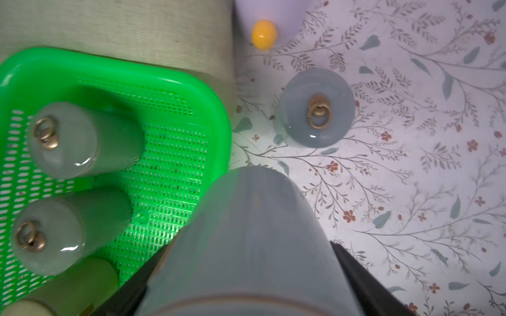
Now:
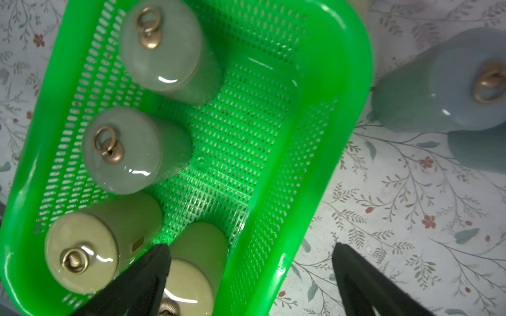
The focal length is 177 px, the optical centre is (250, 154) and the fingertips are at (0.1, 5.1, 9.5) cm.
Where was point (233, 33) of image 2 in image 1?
[140, 104]
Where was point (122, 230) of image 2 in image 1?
[65, 305]
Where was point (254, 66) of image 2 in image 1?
[168, 123]
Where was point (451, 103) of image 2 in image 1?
[300, 132]
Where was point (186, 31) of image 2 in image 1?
[80, 127]
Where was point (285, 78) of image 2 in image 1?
[197, 126]
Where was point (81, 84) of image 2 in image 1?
[4, 187]
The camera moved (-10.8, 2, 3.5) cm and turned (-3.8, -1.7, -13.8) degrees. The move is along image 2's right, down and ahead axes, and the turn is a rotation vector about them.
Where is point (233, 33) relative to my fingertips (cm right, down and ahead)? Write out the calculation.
Same point in image 1: (140, 104)
Lens distortion: small
Corrected for the turn = (140, 104) rotated by (3.8, 1.7, 13.8) degrees = (161, 67)
Shift in x = 161 - 233 = -72 px
Pixels from centre = 161 - 250 = -89 px
Depth = (focal length · move right - pixels from centre · move ahead) / shift = (177 · (-10.8) - (-89) · 3.5) / (-72) = (-1911.6 - (-311.5)) / (-72) = -1600.1 / (-72) = 22.2 cm
Right of the camera ≈ -2.2 cm
Down from the camera ≈ -14.2 cm
Offset = (right, down, depth) - fingertips = (-2.2, -14.2, 22.2) - (0.1, 5.1, 9.5) = (-2.3, -19.3, 12.7) cm
Between the fingers? no
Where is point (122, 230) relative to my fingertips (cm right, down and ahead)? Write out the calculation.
Same point in image 1: (65, 305)
Lens distortion: small
Corrected for the turn = (65, 305) rotated by (3.8, 1.7, 13.8) degrees = (56, 238)
Shift in x = 56 - 122 = -66 px
Pixels from centre = 56 - 250 = -194 px
Depth = (focal length · move right - pixels from centre · move ahead) / shift = (177 · (-10.8) - (-194) · 3.5) / (-66) = (-1911.6 - (-679)) / (-66) = -1232.6 / (-66) = 18.7 cm
Right of the camera ≈ -13.6 cm
Down from the camera ≈ 7.4 cm
Offset = (right, down, depth) - fingertips = (-13.6, 7.4, 18.7) - (0.1, 5.1, 9.5) = (-13.7, 2.3, 9.2) cm
Between the fingers? no
